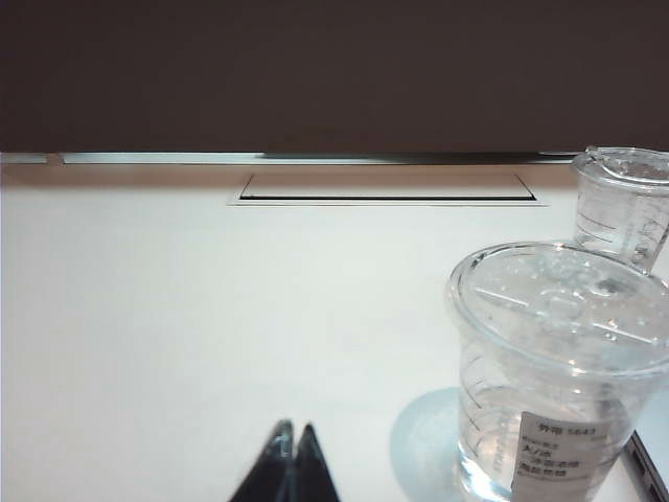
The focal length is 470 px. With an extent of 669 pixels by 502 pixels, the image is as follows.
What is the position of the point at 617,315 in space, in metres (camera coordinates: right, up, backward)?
(0.105, -0.024, -0.183)

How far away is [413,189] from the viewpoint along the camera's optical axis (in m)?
0.642

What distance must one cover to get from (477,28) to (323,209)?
12.25 inches

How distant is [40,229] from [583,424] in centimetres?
57.9

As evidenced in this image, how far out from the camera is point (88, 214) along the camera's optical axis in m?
0.582

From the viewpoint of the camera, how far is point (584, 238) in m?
0.407

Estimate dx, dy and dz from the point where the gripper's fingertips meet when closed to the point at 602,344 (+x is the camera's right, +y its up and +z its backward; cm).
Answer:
(10.2, 0.5, -7.6)

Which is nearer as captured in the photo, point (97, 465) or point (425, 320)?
point (97, 465)

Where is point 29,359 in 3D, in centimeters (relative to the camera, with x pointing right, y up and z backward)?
(-23.1, -7.9, -35.1)

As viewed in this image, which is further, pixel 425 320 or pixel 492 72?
pixel 492 72

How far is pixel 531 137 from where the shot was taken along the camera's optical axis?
2.278 feet

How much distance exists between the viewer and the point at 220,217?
57.1 cm

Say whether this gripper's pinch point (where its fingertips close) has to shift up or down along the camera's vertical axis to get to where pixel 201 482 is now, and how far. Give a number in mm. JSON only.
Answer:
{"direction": "down", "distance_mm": 88}

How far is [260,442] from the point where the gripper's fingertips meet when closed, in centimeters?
20.8

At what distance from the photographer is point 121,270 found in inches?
18.29

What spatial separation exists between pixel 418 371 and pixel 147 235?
1.145 feet

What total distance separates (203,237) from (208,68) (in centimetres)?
28.4

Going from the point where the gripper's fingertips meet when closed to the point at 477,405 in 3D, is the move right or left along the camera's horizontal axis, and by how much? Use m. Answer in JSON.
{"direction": "right", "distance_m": 0.067}

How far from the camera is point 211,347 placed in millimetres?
360

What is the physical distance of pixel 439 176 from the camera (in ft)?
2.251

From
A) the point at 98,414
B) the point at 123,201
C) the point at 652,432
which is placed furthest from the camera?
the point at 123,201

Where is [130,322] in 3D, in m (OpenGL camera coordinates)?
(-0.174, -0.058, -0.390)

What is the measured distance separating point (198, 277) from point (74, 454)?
7.81 inches

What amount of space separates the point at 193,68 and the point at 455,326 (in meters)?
0.524

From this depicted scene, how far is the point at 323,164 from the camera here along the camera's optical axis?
0.737 meters

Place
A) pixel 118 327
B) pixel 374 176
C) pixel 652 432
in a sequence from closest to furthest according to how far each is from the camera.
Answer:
pixel 652 432, pixel 118 327, pixel 374 176

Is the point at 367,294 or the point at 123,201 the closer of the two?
the point at 367,294
